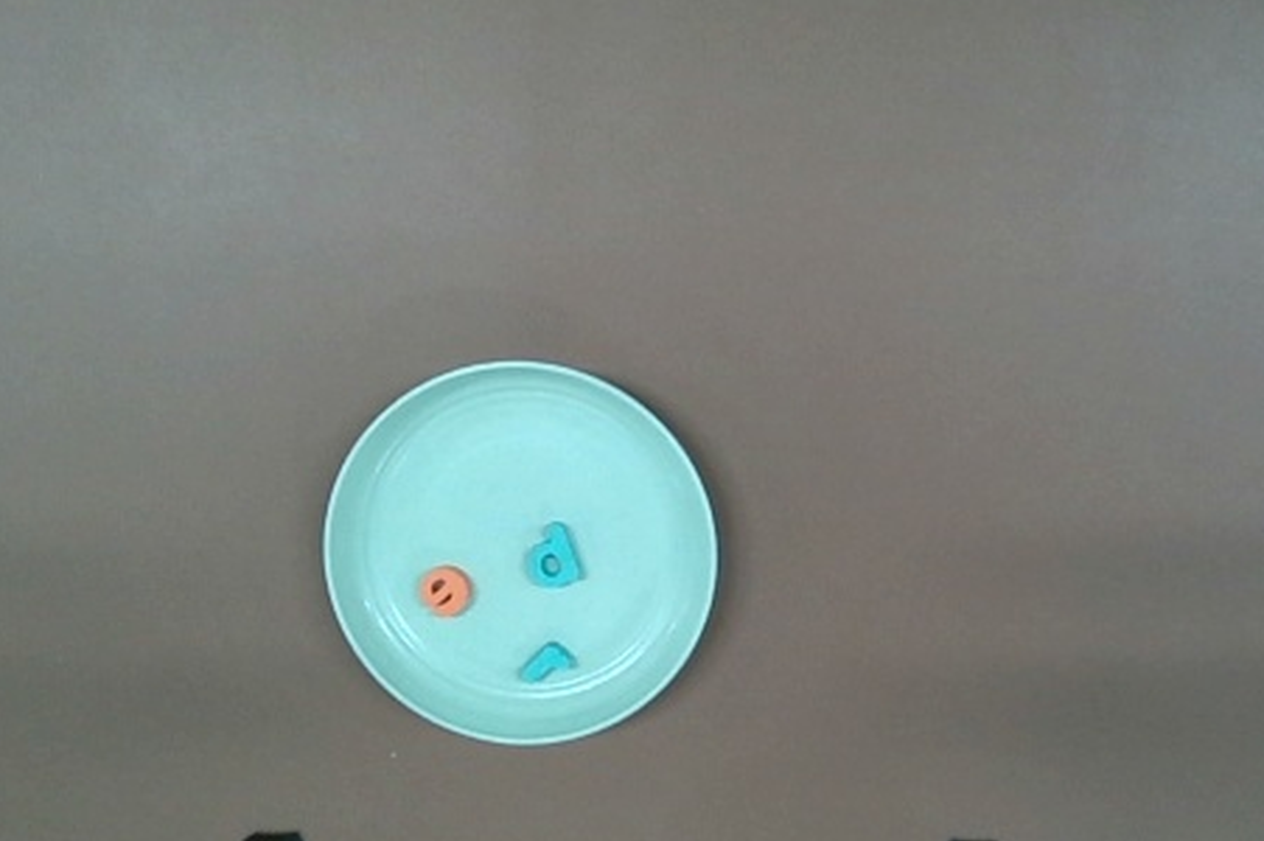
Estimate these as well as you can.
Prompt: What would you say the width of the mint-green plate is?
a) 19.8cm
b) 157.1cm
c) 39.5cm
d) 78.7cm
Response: a)

